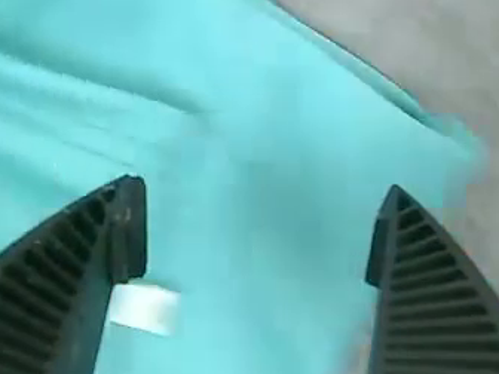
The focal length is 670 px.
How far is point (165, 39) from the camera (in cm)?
20.9
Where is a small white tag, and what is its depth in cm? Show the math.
Position in the image: (146, 307)
Edges: (137, 329), (148, 286)
Apparent span = √((148 − 137)² + (329 − 286)²) = 44 px
True span ≈ 1.4 cm
Distance = focal length × true span ÷ apparent span = 670 × 1.4 ÷ 44 = 21.3 cm
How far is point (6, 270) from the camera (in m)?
0.10
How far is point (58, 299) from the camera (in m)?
0.10
